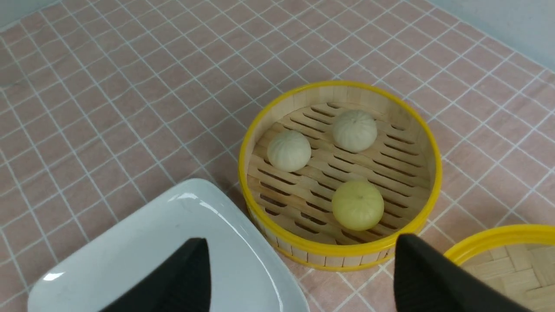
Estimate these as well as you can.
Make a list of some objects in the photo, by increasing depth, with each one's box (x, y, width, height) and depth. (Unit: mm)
bamboo steamer basket: [445, 224, 110, 88], 393 mm
white plate: [28, 179, 281, 133], 430 mm
bamboo steamer basket: [238, 81, 203, 190], 444 mm

